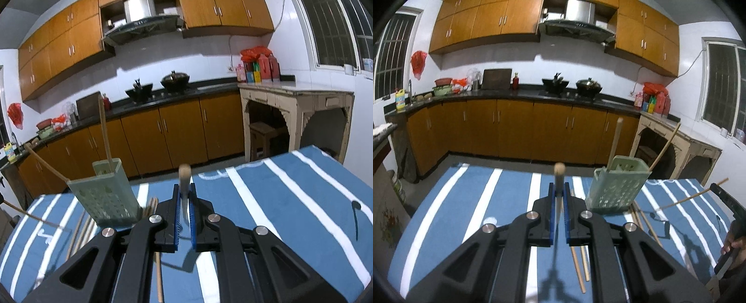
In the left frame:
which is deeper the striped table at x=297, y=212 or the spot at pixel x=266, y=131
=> The spot at pixel x=266, y=131
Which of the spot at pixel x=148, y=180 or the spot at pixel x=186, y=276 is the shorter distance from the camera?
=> The spot at pixel x=186, y=276
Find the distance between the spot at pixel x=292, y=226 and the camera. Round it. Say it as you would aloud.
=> Twenty-two centimetres
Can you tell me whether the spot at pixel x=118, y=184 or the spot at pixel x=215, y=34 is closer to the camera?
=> The spot at pixel x=118, y=184
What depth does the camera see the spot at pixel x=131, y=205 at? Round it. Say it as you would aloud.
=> Thirty centimetres
